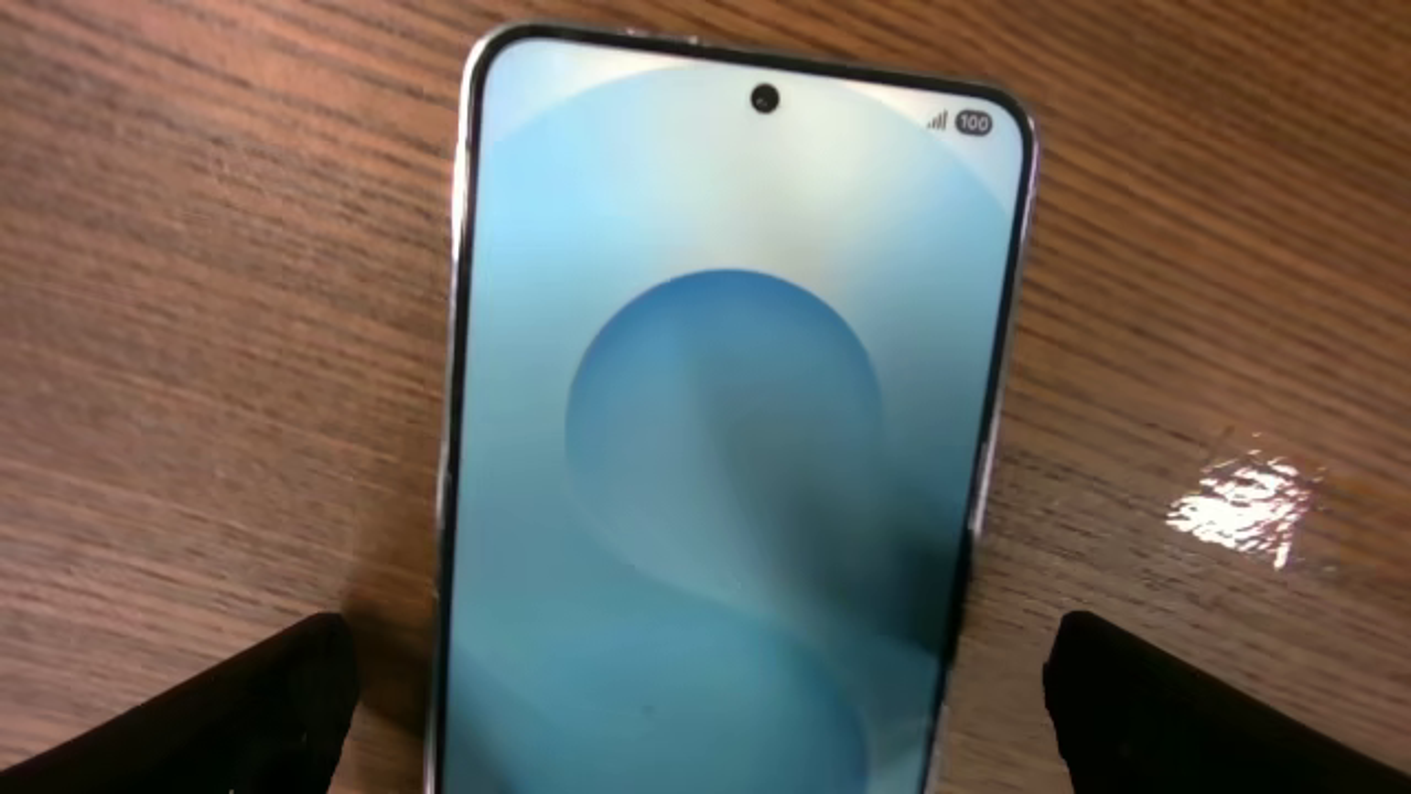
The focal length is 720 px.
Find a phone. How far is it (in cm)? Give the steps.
Position in the image: (741, 212)
Edge pixels: (449, 404), (989, 455)
Apparent size = √((989 − 449)² + (455 − 404)²) = 542 px
Actual size ≈ 7.7 cm
Distance = focal length × actual size ÷ apparent size = 720 × 7.7 ÷ 542 = 10.2 cm
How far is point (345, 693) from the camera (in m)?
0.093
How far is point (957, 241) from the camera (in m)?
0.099
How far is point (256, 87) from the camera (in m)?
0.089
